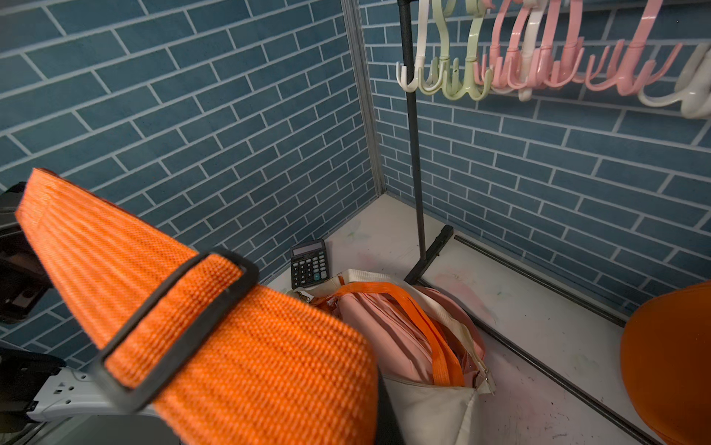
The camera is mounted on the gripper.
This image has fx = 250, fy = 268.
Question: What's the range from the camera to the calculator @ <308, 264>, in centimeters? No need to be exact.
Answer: It's about 79 centimeters away.

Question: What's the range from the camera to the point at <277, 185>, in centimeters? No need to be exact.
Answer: It's about 75 centimeters away.

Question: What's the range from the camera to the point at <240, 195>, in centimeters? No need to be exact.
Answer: It's about 69 centimeters away.

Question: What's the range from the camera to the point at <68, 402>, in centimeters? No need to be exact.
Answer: It's about 38 centimeters away.

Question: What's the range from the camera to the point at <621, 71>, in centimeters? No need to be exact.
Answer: It's about 25 centimeters away.

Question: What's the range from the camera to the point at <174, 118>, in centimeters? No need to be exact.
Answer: It's about 53 centimeters away.

